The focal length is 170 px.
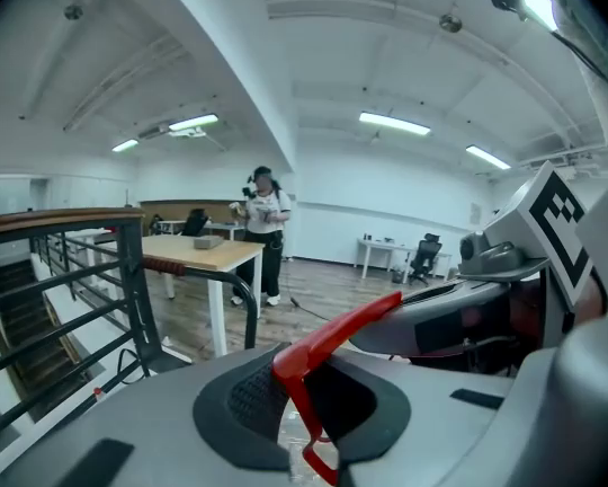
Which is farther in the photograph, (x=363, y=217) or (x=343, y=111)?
(x=363, y=217)

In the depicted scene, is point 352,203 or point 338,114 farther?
point 352,203

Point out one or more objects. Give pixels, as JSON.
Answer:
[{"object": "handle", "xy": [337, 331]}]

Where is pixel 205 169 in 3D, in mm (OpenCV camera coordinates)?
(-2757, -2154, 4259)

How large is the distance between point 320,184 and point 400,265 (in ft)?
9.05

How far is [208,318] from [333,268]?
291.0cm

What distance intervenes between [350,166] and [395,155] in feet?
3.82

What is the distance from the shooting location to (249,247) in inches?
53.95

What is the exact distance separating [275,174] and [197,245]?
3.54 metres

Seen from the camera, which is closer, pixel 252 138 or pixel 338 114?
pixel 338 114

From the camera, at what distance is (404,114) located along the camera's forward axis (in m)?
2.60

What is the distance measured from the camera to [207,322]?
136.8 centimetres

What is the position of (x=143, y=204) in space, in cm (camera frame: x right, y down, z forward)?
(-572.0, -153.8, 467.2)

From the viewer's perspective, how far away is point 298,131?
3.68 m

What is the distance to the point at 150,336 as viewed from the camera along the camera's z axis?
0.63 m

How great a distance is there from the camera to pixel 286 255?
4252 millimetres

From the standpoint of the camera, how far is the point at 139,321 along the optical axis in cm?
61.5

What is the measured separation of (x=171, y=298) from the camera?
1654mm
